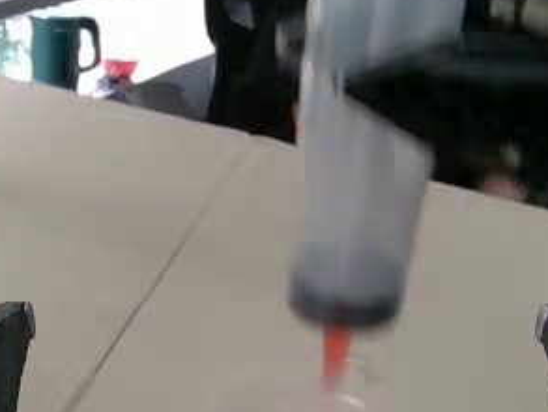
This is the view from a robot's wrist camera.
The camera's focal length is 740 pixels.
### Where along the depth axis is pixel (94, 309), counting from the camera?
The estimated depth of pixel (94, 309) from the camera is 43.3 centimetres.

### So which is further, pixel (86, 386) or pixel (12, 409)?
In terms of distance to the camera, between pixel (86, 386) and pixel (12, 409) the larger belongs to pixel (86, 386).

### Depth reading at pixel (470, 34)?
Pixel (470, 34) lies at roughly 19.8 centimetres from the camera.

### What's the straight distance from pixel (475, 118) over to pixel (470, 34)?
A string stretched from pixel (475, 118) to pixel (470, 34) would measure 2.1 centimetres.

